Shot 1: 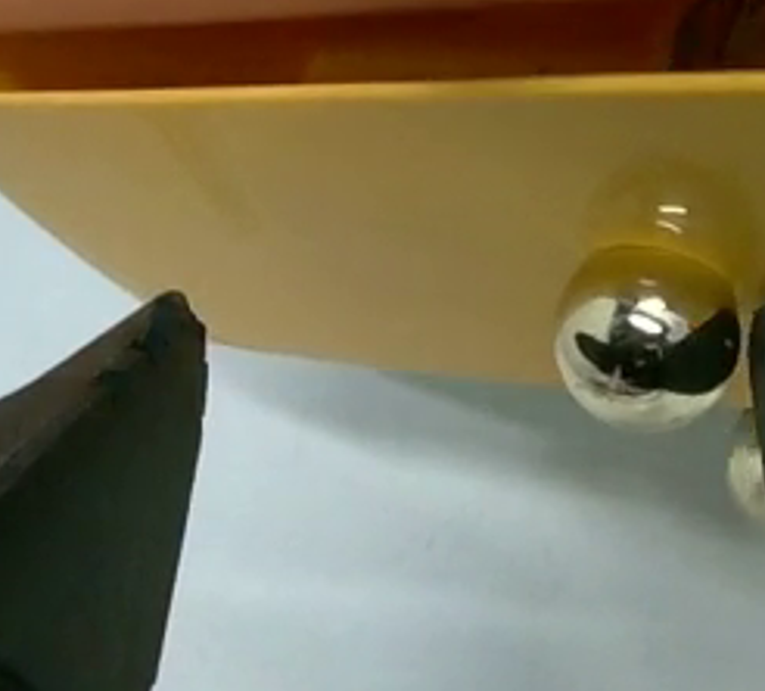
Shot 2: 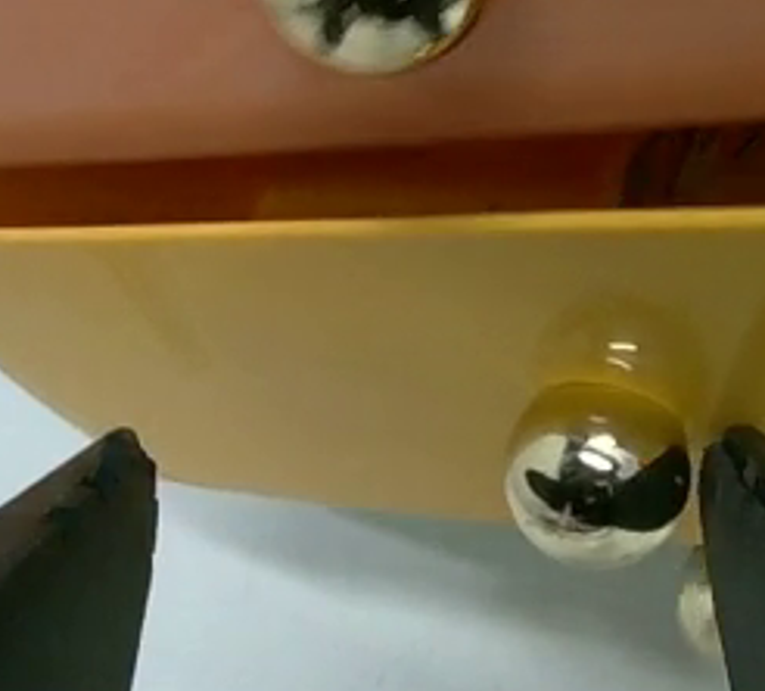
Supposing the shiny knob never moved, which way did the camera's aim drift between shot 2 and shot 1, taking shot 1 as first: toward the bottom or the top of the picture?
the top
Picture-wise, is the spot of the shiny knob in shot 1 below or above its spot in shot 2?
above
